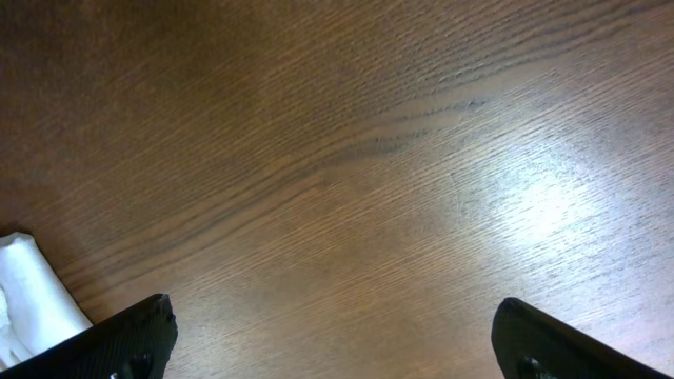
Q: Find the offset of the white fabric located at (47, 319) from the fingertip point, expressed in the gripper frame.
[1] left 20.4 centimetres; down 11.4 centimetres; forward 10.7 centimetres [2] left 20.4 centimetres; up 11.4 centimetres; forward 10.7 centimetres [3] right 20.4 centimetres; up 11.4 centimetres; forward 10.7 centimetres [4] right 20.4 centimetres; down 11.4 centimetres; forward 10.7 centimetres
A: [1]
